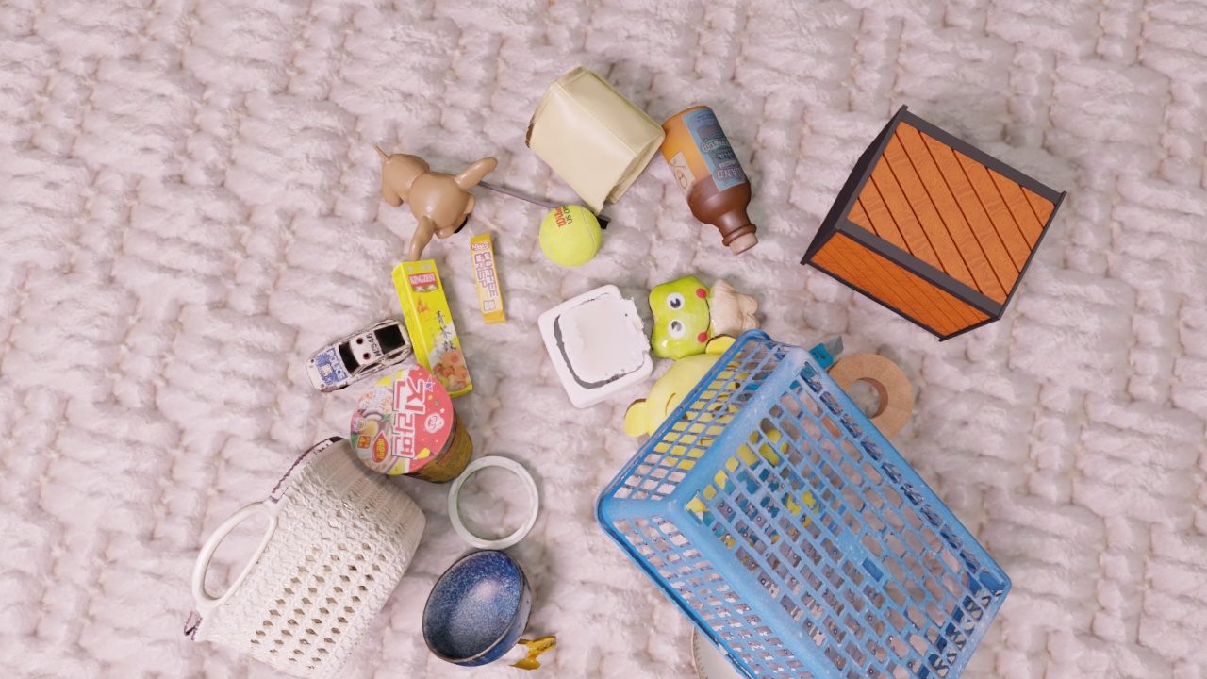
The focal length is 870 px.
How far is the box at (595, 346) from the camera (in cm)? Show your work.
Opposite edges: (576, 296), (618, 390)
Physical span ≈ 10.6 cm
Span in the image = √((618 − 576)² + (390 − 296)²) = 103 px
Distance from the camera = focal length × physical span ÷ span in the image = 870 × 10.6 ÷ 103 = 89.5 cm
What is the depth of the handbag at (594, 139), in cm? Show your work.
Opposite edges: (543, 93), (638, 177)
Physical span ≈ 13.2 cm
Span in the image = √((638 − 543)² + (177 − 93)²) = 127 px
Distance from the camera = focal length × physical span ÷ span in the image = 870 × 13.2 ÷ 127 = 90.4 cm
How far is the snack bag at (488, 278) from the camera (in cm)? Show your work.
Opposite edges: (478, 235), (495, 323)
Physical span ≈ 9.6 cm
Span in the image = √((495 − 478)² + (323 − 235)²) = 90 px
Distance from the camera = focal length × physical span ÷ span in the image = 870 × 9.6 ÷ 90 = 92.8 cm
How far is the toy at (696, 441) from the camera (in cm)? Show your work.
Opposite edges: (767, 337), (629, 499)
Physical span ≈ 21.3 cm
Span in the image = √((767 − 629)² + (499 − 337)²) = 213 px
Distance from the camera = focal length × physical span ÷ span in the image = 870 × 21.3 ÷ 213 = 87.0 cm
